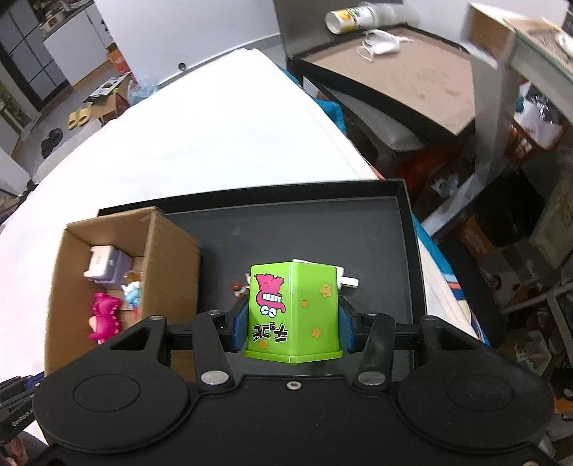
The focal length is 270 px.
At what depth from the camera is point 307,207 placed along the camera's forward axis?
298 mm

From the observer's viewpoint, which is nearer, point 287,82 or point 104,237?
point 104,237

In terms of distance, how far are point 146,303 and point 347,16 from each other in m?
0.678

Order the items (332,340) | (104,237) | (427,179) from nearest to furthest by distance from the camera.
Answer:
(332,340) → (104,237) → (427,179)

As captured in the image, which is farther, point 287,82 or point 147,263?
point 287,82

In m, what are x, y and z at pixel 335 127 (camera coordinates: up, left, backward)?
(0.153, -0.057, -0.345)

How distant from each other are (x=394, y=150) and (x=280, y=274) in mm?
310

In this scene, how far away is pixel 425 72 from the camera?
0.425 metres

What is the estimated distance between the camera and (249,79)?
0.424 meters

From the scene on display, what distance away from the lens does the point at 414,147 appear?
35.8 cm

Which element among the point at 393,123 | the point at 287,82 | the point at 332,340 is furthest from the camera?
the point at 287,82

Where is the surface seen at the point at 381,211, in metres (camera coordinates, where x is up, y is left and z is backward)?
(0.030, -0.098, -0.285)

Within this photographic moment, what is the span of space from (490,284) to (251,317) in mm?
826

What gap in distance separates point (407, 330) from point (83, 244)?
341mm

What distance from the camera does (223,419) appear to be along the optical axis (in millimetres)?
44

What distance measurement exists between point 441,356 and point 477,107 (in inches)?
11.62

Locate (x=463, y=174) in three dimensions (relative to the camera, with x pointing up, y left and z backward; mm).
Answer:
(179, -477, -625)

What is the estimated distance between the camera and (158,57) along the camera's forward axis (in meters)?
1.039

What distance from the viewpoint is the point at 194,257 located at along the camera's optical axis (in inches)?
10.02

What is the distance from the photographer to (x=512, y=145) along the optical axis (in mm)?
298

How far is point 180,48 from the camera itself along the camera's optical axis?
1065mm

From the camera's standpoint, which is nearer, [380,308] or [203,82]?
[380,308]

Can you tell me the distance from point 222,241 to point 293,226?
0.082 meters
